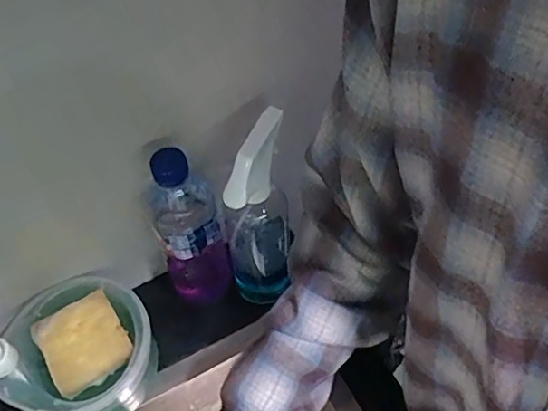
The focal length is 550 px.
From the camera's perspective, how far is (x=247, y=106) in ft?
1.75

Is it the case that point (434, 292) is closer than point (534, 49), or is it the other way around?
point (534, 49)

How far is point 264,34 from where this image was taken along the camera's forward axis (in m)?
0.50

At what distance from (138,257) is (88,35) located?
0.938 feet

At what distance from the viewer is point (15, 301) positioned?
21.83 inches

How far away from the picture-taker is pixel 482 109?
10.48 inches

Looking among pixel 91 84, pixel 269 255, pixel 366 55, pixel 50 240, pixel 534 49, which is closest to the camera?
pixel 534 49

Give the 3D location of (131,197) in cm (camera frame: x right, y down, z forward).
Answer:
(-13.9, -0.8, 53.3)

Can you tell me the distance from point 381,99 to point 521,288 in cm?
14.1

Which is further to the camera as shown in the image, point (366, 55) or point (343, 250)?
point (343, 250)

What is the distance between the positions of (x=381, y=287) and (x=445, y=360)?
0.312ft

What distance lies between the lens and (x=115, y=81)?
43.0 centimetres

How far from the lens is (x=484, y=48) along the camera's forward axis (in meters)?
0.25

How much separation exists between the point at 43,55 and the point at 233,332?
0.36m

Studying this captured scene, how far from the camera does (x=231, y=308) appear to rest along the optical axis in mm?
626

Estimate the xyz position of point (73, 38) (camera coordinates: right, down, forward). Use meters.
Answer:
(-0.137, -0.114, 0.371)

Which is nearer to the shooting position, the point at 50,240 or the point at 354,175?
the point at 354,175

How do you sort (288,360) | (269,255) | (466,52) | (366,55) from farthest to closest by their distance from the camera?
1. (269,255)
2. (288,360)
3. (366,55)
4. (466,52)

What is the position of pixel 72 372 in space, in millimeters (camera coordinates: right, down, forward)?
(-189, 156, 508)

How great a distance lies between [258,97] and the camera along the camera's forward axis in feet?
1.75

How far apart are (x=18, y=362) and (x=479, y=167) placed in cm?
44.2

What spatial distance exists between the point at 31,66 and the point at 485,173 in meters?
0.29

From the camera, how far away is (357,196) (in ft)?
1.41
